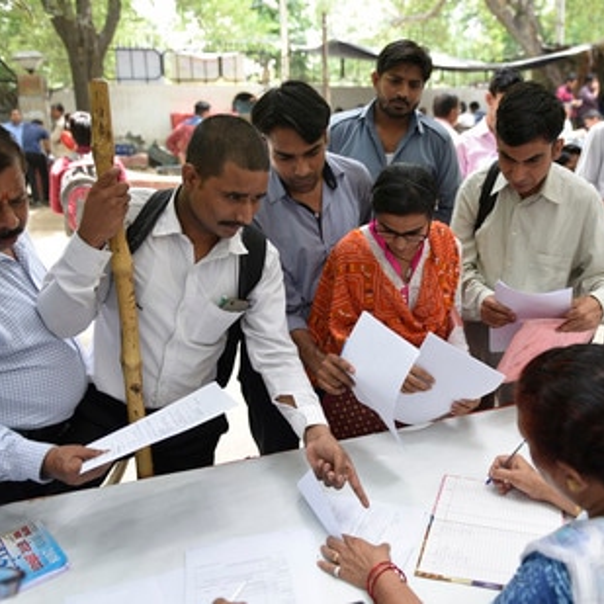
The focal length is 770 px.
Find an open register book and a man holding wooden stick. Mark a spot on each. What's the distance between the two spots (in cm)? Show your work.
Open register book: at (481, 532), depth: about 146.7 cm
Man holding wooden stick: at (192, 300), depth: about 167.7 cm
Difference across the image: about 74.8 cm
Depth difference = 167.7 - 146.7 = 21.0 cm
Distance = sqrt(difference across the image^2 + depth difference^2) = sqrt(74.8^2 + 21.0^2) = 77.7 cm
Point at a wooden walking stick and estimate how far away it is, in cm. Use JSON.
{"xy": [120, 270], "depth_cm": 156.9}
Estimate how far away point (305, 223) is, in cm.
207.9
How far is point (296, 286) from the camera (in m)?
2.113
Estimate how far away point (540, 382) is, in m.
1.136
